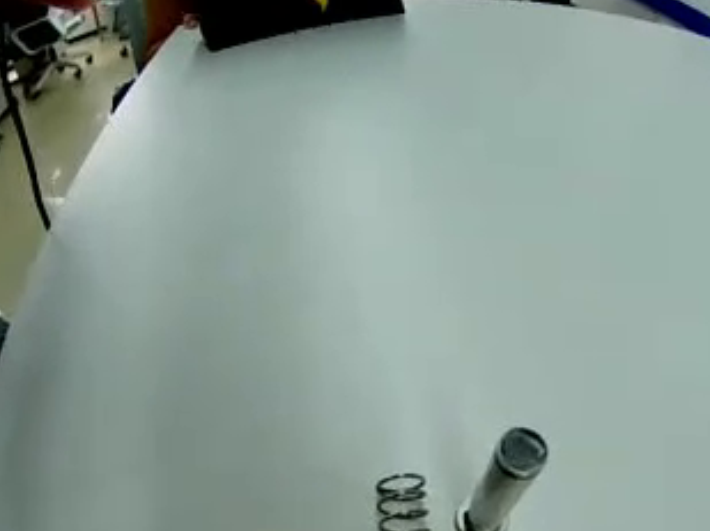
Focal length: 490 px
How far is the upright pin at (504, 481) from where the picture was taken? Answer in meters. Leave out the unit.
0.094
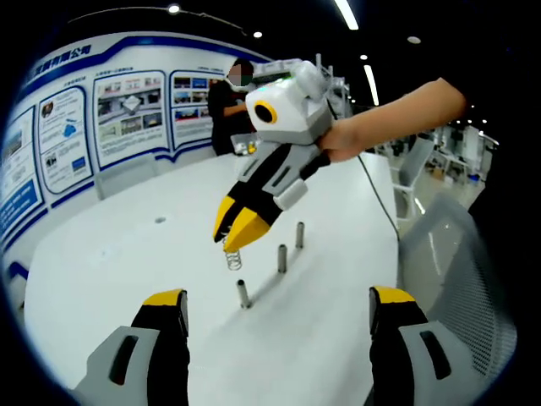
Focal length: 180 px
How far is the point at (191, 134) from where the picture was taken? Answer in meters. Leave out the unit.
2.148
